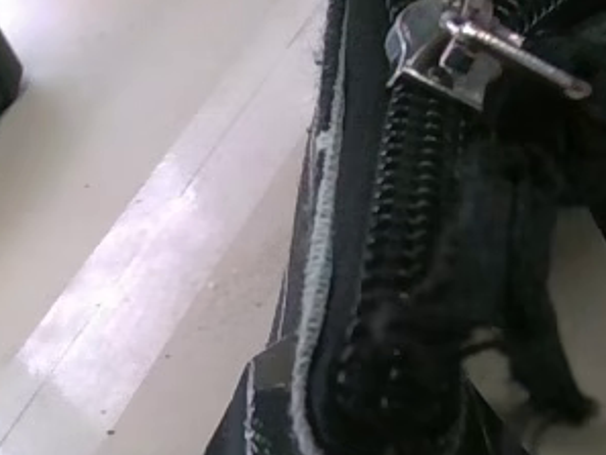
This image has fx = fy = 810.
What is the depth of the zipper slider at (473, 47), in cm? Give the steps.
Real size ≈ 1.8 cm
Endpoints: (394, 23), (589, 84)
Size in the image = √((589 - 394)² + (84 - 23)²) = 204 px
Depth = focal length × real size / size in the image = 810 × 1.8 / 204 = 7.1 cm
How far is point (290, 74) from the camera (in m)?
0.26
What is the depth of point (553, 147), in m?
0.07
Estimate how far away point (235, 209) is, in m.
0.23
